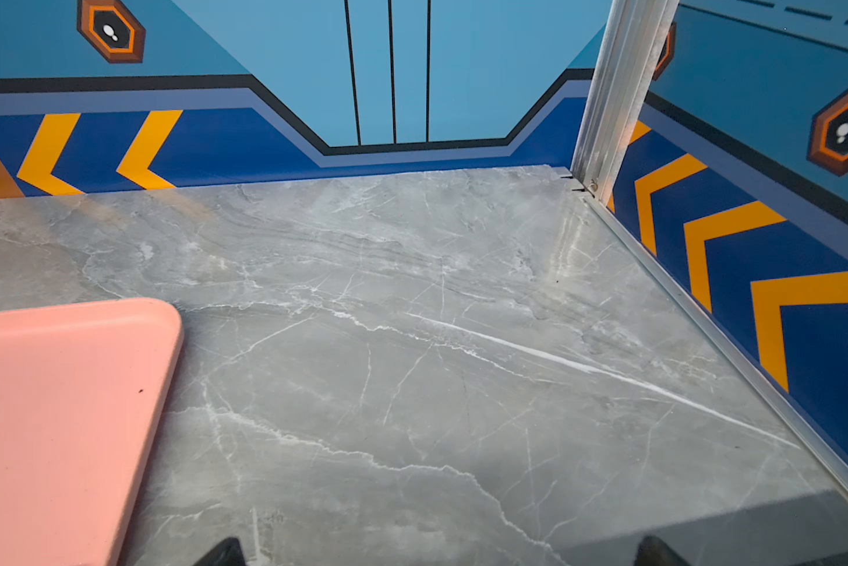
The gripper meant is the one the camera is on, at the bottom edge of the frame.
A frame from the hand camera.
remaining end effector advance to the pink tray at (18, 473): 7.0 centimetres
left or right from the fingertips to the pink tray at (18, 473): left
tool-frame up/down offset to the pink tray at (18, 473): down 4.5 centimetres
